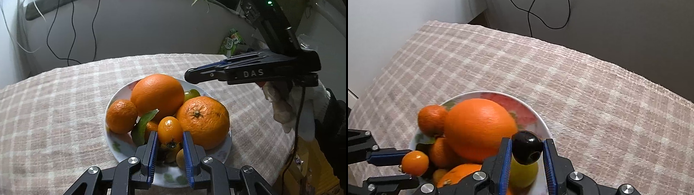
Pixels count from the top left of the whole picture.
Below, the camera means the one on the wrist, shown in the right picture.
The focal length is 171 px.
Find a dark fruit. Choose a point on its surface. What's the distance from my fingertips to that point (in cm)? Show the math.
Where the fingertips would meet: at (526, 147), depth ≈ 12.9 cm
Dark fruit: at (527, 147), depth ≈ 11.6 cm
Ahead = object depth - fingertip depth = 11.6 - 12.9 = -1.3 cm
Right of the fingertips ≈ 0.0 cm
Down from the fingertips ≈ -0.4 cm
Distance = sqrt(ahead^2 + right^2 + down^2) = sqrt((-1.3)^2 + 0.0^2 + (-0.4)^2) = 1.4 cm
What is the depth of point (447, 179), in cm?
11.9
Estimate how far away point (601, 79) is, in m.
0.23
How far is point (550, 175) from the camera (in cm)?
8.4
